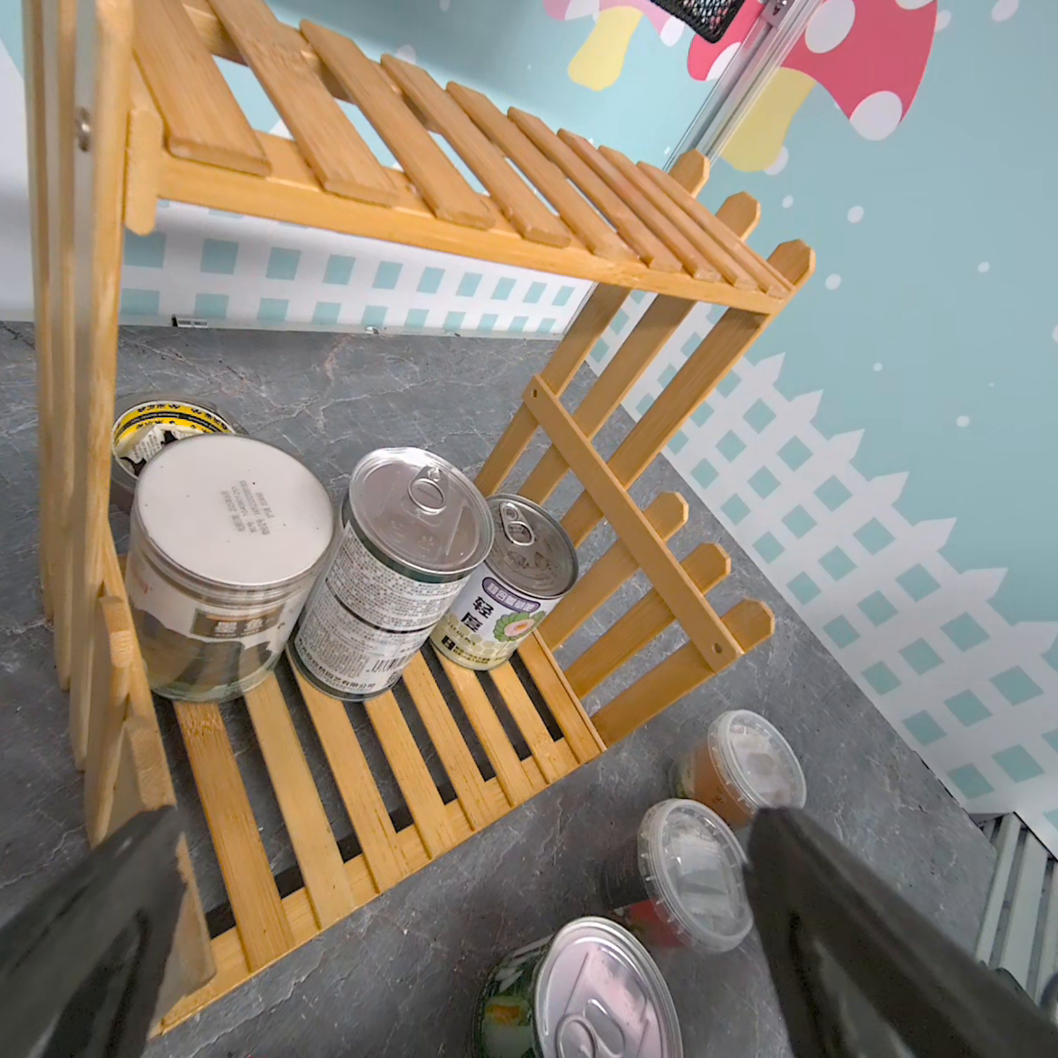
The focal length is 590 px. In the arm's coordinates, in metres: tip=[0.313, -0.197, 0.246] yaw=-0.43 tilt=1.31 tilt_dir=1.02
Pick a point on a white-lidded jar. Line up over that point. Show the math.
White-lidded jar: pixel (234, 516)
Spot straight below the gripper: (224, 1052)
Offset right in the picture ≈ -0.058 m
Offset up in the picture ≈ 0.153 m
Picture right, in the arm's axes = (cos(yaw), sin(yaw)) = (cos(-0.43), sin(-0.43)) = (0.909, -0.417)
Picture up, in the arm's axes = (-sin(yaw), cos(yaw)) = (0.417, 0.909)
Move = offset right · picture right + offset up · picture up = -0.058 · (0.909, -0.417) + 0.153 · (0.417, 0.909) = (0.011, 0.163) m
Goal = tip + move = (0.313, -0.197) + (0.011, 0.163) = (0.324, -0.034) m
Length of the move = √(0.011² + 0.163²) = 0.163 m
Lined up to begin with (within 0.02 m)? 0.163 ≥ 0.02, so no
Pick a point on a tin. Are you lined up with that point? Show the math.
Tin: pixel (523, 578)
Spot straight below the gripper: (224, 1052)
Offset right in the picture ≈ 0.101 m
Offset up in the picture ≈ 0.194 m
Picture right, in the arm's axes = (cos(yaw), sin(yaw)) = (cos(-0.43), sin(-0.43)) = (0.909, -0.417)
Picture up, in the arm's axes = (-sin(yaw), cos(yaw)) = (0.417, 0.909)
Move = offset right · picture right + offset up · picture up = 0.101 · (0.909, -0.417) + 0.194 · (0.417, 0.909) = (0.173, 0.134) m
Goal = tip + move = (0.313, -0.197) + (0.173, 0.134) = (0.486, -0.063) m
Length of the move = √(0.173² + 0.134²) = 0.219 m
Lined up (within 0.02 m)? 0.219 ≥ 0.02, so no
